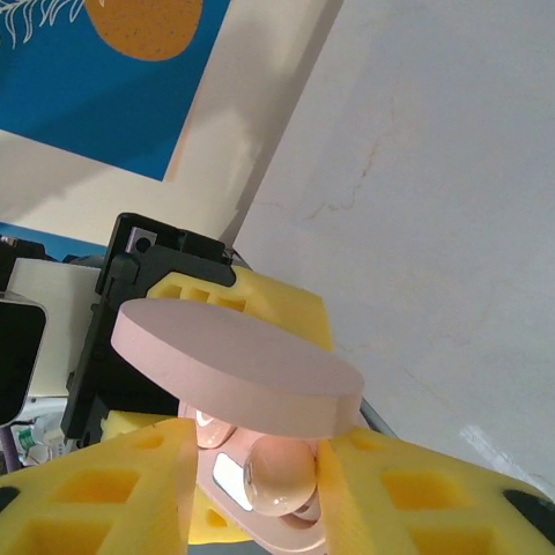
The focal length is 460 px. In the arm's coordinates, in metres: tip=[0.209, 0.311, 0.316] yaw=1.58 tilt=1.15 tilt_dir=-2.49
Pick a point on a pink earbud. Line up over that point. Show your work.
Pink earbud: at (278, 479)
Spot straight below the gripper: (258, 439)
Error right in the picture ≈ 0.005 m
Error up in the picture ≈ -0.007 m
Picture right, in the arm's axes = (cos(yaw), sin(yaw)) = (cos(1.58), sin(1.58)) = (-0.009, 1.000)
Picture up, in the arm's axes = (-sin(yaw), cos(yaw)) = (-1.000, -0.009)
Move = error right × picture right + error up × picture up = 0.005 × (-0.009, 1.000) + (-0.007) × (-1.000, -0.009) = (0.007, 0.005) m
Goal = tip + move = (0.209, 0.311) + (0.007, 0.005) = (0.216, 0.316) m
Distance to move = √(0.007² + 0.005²) = 0.009 m
Lined up before moving (within 0.02 m)? 0.009 < 0.02, so yes
